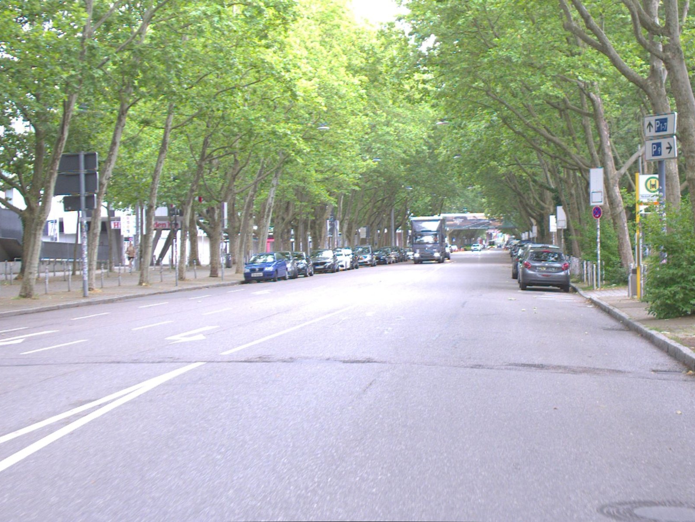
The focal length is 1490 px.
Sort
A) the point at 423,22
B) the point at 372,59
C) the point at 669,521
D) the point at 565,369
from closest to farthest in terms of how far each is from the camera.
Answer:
the point at 669,521 < the point at 565,369 < the point at 423,22 < the point at 372,59

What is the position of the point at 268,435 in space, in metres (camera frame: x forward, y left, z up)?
(11.56, 0.61, -1.35)

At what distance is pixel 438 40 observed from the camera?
50.1 metres

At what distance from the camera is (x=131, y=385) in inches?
605

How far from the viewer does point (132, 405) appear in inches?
531

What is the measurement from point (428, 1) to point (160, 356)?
30.5 meters

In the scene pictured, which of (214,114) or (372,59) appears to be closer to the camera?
(214,114)

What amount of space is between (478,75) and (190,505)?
2063 inches

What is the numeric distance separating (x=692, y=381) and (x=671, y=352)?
465 cm

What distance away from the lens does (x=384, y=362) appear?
18346 millimetres

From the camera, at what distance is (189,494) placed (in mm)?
8751

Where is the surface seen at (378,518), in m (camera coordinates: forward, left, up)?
(8.22, -0.17, -1.41)

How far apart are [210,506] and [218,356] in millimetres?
10887

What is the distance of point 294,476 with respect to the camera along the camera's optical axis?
31.1ft

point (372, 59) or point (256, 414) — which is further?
point (372, 59)

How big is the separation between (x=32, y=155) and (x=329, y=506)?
59.7 meters

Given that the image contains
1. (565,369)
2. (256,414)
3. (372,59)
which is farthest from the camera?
(372,59)

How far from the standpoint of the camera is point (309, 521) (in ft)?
26.6

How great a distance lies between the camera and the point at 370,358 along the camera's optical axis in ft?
61.2

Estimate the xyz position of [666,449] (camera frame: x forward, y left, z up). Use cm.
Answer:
(1147, -246, -144)

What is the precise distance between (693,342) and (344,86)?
51337 mm

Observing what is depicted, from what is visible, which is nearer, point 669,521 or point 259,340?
point 669,521

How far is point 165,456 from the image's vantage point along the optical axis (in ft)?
33.9
